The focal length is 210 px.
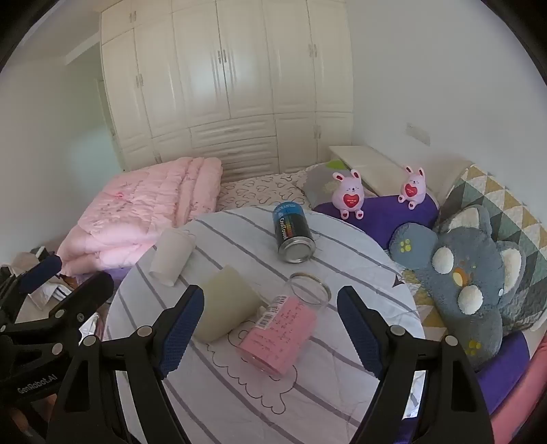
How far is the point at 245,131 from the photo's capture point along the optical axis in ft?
5.868

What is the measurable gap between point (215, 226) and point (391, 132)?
1.488m

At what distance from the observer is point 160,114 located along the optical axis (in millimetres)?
1556

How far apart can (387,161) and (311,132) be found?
0.825 m

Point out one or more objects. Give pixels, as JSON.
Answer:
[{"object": "glass jar", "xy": [287, 328]}]

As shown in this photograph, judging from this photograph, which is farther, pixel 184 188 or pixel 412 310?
pixel 184 188

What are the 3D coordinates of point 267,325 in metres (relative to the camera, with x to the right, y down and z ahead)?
(-0.002, 0.102, 0.223)

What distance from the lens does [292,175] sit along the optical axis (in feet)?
5.267

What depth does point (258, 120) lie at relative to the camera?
1.736 meters

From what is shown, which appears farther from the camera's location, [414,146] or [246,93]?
[246,93]

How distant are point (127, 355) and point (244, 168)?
2078 mm

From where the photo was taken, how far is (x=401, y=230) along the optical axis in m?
0.688

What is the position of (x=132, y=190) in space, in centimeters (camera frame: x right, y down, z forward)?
(-87.5, -27.8, 111.9)

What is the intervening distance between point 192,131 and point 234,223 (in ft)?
5.524

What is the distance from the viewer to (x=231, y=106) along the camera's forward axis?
1627 millimetres

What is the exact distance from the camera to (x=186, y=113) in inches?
63.08

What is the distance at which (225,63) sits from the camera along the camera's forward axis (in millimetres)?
1355

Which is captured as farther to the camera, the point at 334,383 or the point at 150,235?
the point at 150,235
